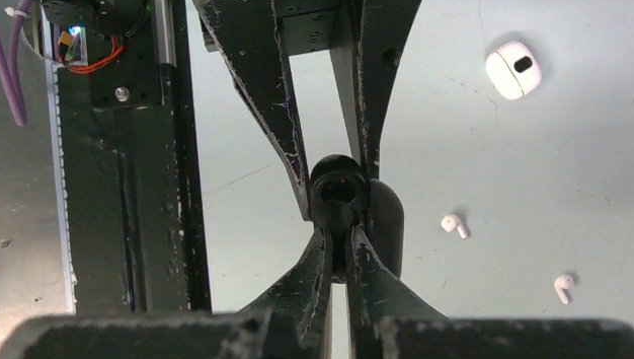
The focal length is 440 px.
Input: Looking at this photo, what's the depth of the spot at pixel (215, 56) (m)? A rough figure will do. Number only.
Output: 0.46
Input: Is the spot at pixel (518, 160) nearer than 0.8 m to the camera or not? Yes or no?
Output: yes
Input: How far away from the viewer does the spot at pixel (269, 255) sit (m)? A rough figure will do. Number only.
Output: 0.45
Input: Depth to the spot at pixel (115, 99), please. In m, please. A rough figure will do. Number only.
Output: 0.45
Input: Please tell me the depth of the spot at pixel (378, 130) as seen from the camera. In m, please. A rough figure will do. Number only.
Output: 0.18
Input: How far away from the viewer does the spot at pixel (194, 46) sit (m)? A rough figure will do. Number only.
Output: 0.46
Input: Estimate the distance that separates the spot at pixel (378, 130) and the spot at pixel (518, 160). In m, please. A rough figure will do. Number only.
Output: 0.31
Input: Give the 3D distance separating the spot at pixel (215, 56) and the spot at pixel (269, 255). In m, please. A rough figure will do. Number only.
Output: 0.21
